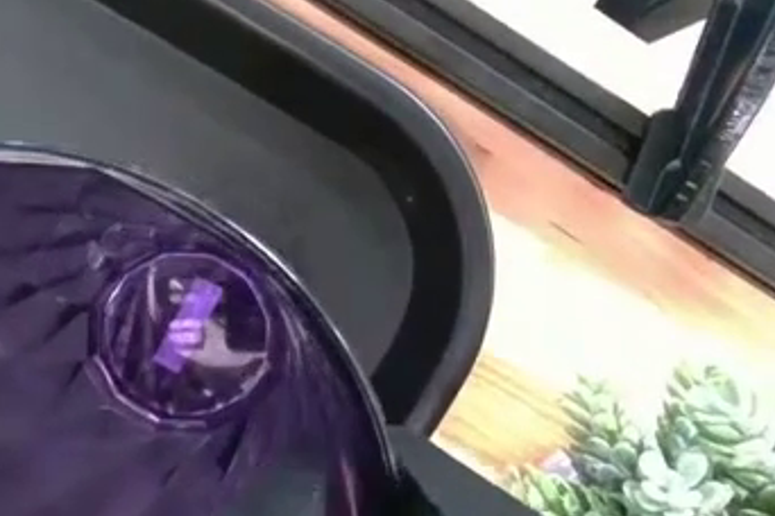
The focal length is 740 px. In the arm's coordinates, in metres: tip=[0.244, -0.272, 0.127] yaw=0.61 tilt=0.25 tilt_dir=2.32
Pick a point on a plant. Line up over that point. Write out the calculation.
Plant: pixel (762, 499)
Spot straight below the gripper: (363, 456)
Offset right in the picture: about 0.083 m
Offset up in the picture: about -0.019 m
Picture right, in the arm's axes = (cos(yaw), sin(yaw)) = (cos(0.61), sin(0.61)) = (0.820, 0.573)
Picture up, in the arm's axes = (-sin(yaw), cos(yaw)) = (-0.573, 0.820)
Move = offset right * picture right + offset up * picture up = 0.083 * (0.820, 0.573) + (-0.019) * (-0.573, 0.820) = (0.079, 0.032) m
Target = tip + move = (0.244, -0.272) + (0.079, 0.032) = (0.323, -0.240) m
Length of the move = sqrt(0.079^2 + 0.032^2) = 0.085 m
Lined up already (within 0.02 m)? 0.085 >= 0.02, so no
